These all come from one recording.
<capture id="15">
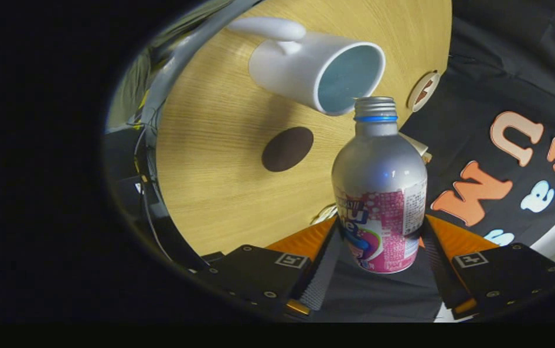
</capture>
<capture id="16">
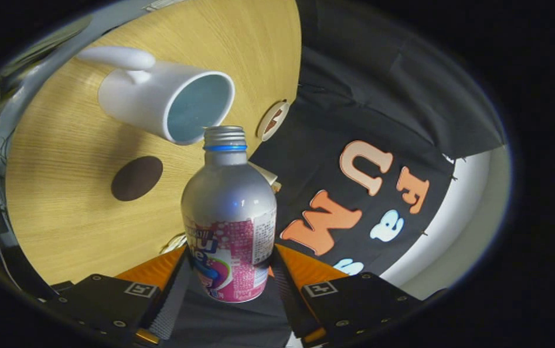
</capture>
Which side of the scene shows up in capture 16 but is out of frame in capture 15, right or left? right
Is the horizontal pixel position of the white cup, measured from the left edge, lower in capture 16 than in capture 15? yes
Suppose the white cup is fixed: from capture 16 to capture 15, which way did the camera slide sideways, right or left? left
